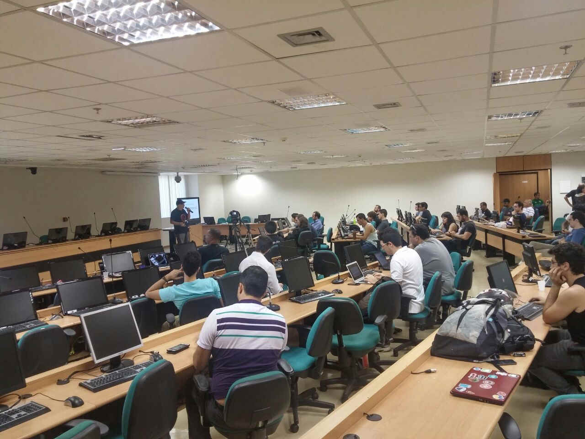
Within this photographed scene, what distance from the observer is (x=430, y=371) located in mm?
2453

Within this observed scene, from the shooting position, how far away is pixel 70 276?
595cm

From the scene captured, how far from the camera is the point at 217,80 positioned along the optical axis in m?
3.82

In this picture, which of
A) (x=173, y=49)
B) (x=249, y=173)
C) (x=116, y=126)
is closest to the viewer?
(x=173, y=49)

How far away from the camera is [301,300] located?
14.8ft

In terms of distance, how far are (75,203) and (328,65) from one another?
11820 millimetres

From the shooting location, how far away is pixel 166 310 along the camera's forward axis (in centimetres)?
526

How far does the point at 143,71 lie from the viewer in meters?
3.45

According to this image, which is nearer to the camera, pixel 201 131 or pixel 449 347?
pixel 449 347

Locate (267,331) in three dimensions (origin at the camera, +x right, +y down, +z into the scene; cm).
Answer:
(-15, 68, 259)

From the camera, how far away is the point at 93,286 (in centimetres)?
461

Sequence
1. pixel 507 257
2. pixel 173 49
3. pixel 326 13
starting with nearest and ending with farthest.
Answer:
pixel 326 13, pixel 173 49, pixel 507 257

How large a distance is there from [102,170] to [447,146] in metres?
10.4

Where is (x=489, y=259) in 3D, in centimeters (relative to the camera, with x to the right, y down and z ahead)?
(494, 100, 1074)

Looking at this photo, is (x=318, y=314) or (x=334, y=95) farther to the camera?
(x=334, y=95)

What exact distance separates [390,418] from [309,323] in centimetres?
237

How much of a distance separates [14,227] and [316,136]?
340 inches

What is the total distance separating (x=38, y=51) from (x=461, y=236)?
7.96 metres

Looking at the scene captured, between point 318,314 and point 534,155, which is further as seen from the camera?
point 534,155

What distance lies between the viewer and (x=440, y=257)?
200 inches

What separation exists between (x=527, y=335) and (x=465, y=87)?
2796 mm

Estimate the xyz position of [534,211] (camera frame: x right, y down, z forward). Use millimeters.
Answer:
(7051, -233, 12531)

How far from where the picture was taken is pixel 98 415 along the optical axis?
2.78m
